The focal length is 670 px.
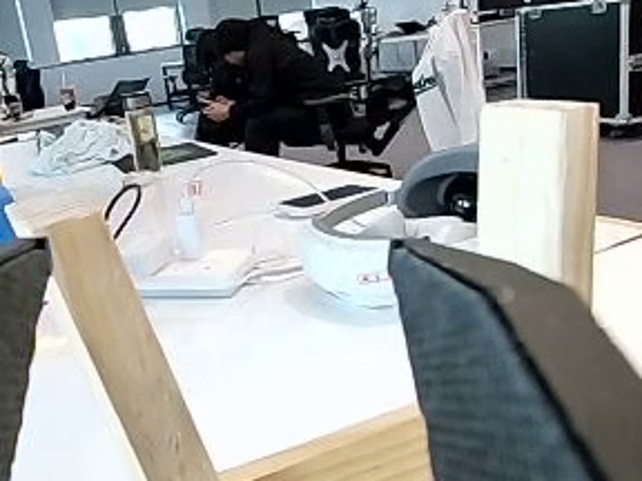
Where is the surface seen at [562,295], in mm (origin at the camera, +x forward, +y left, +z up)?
(77, -25, -6)

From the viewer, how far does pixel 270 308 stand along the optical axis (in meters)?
0.68

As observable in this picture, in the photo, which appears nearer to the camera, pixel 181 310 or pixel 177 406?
pixel 177 406

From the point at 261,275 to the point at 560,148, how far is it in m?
0.56

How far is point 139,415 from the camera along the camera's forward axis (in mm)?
167

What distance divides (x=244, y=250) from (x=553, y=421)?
751mm

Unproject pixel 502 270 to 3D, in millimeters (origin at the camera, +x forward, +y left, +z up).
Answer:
(83, -20, -3)

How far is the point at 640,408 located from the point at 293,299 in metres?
0.64

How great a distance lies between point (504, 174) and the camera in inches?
10.01

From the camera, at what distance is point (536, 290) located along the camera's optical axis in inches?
3.04

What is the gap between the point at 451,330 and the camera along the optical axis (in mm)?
82

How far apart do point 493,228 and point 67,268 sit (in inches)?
6.47

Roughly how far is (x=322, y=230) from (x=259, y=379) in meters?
0.18

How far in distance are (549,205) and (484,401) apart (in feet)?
0.60

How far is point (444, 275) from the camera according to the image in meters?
0.08

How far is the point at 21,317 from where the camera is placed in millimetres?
87

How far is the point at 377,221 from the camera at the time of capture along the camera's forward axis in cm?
76.8

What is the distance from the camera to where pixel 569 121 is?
0.774 ft

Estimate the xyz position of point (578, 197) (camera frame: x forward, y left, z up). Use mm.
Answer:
(242, -84, 15)
